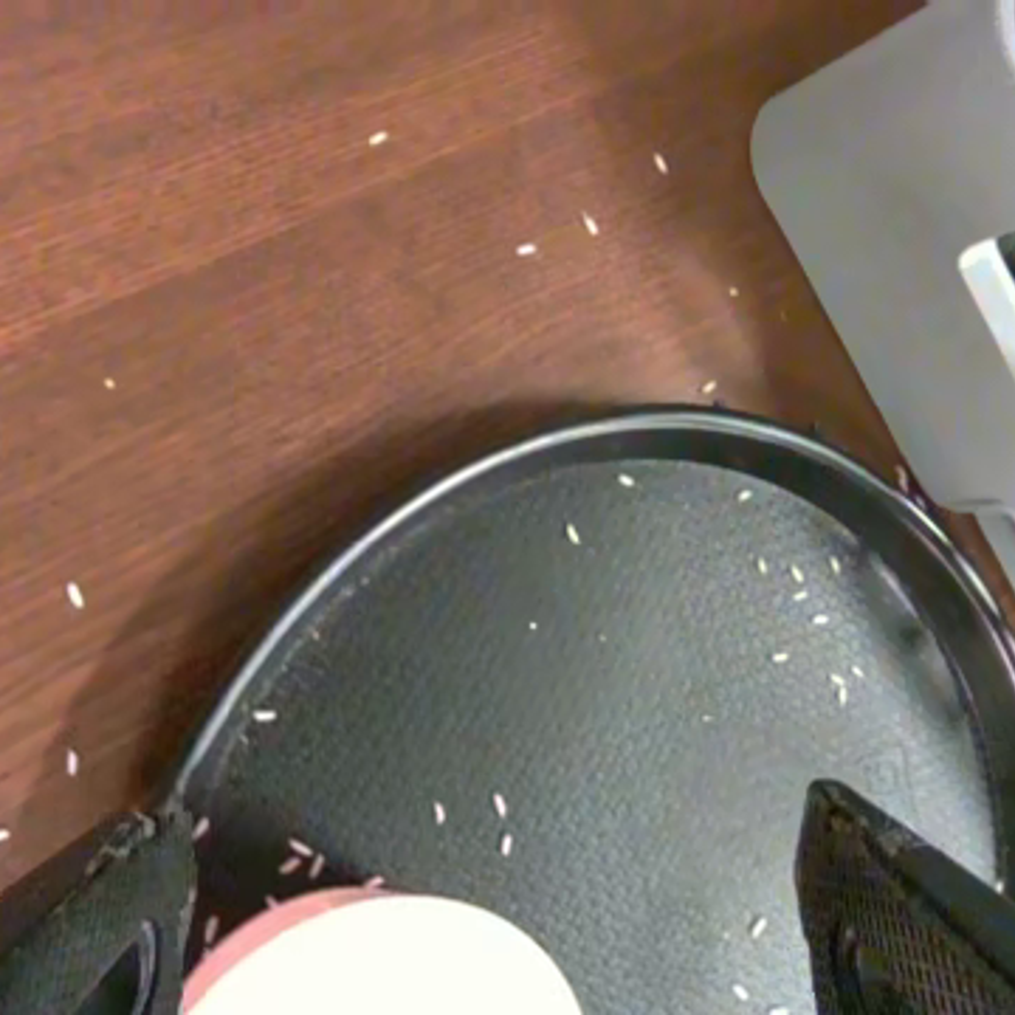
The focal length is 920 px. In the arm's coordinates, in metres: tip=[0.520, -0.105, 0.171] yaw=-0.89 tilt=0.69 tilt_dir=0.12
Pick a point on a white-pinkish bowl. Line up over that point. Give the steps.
White-pinkish bowl: at (379, 968)
Going straight down, the gripper lands at: (250, 695)
Error right in the picture ≈ 0.029 m
Error up in the picture ≈ -0.065 m
Picture right, in the arm's axes = (cos(yaw), sin(yaw)) = (cos(-0.89), sin(-0.89)) = (0.629, -0.777)
Picture up, in the arm's axes = (-sin(yaw), cos(yaw)) = (0.777, 0.629)
Move = error right × picture right + error up × picture up = 0.029 × (0.629, -0.777) + (-0.065) × (0.777, 0.629) = (-0.032, -0.063) m
Target = tip + move = (0.520, -0.105) + (-0.032, -0.063) = (0.488, -0.168) m
Length of the move = √((-0.032)² + (-0.063)²) = 0.071 m
Already lined up (within 0.02 m)? 0.071 ≥ 0.02, so no
